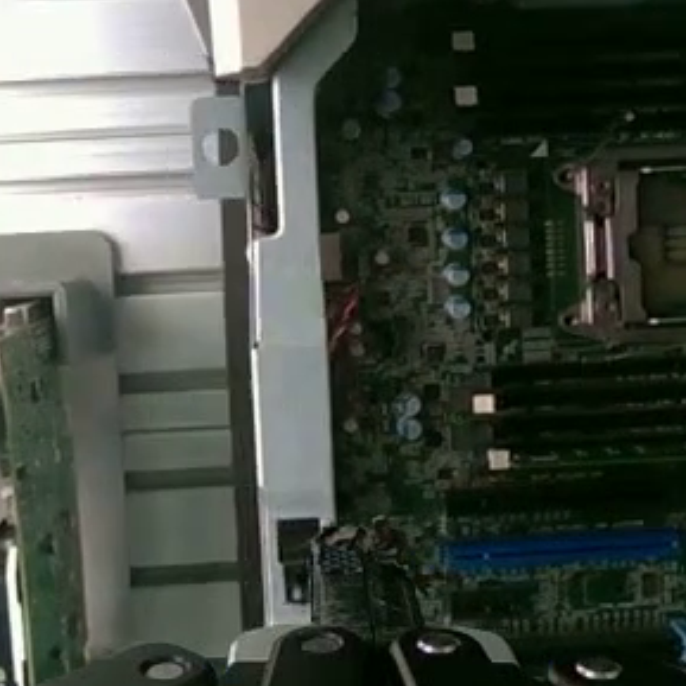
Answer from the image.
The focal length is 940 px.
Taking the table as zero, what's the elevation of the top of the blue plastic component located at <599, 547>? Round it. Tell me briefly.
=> It reaches 2 cm.
